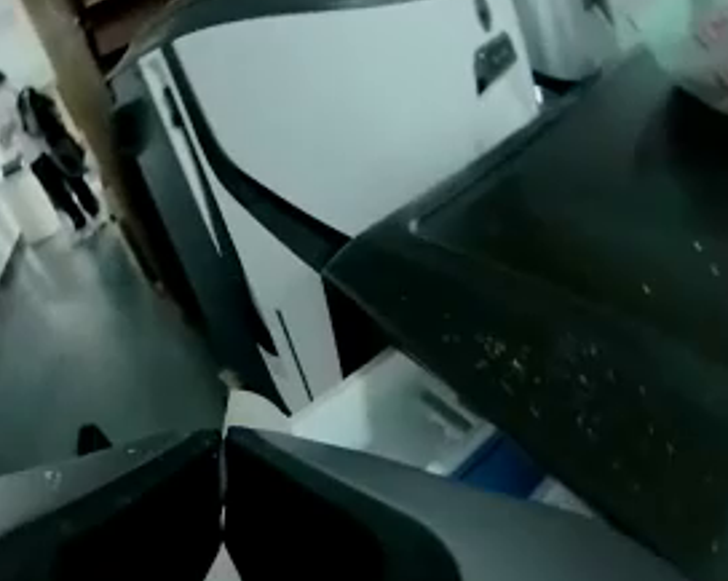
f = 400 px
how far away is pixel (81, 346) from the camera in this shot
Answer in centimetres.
161.0 centimetres

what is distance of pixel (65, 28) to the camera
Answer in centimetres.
89.9 centimetres

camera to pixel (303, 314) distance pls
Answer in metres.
0.597 metres

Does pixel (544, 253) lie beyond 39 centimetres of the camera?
No

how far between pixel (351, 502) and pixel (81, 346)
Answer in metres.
2.040 metres

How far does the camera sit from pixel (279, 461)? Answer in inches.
3.6 inches

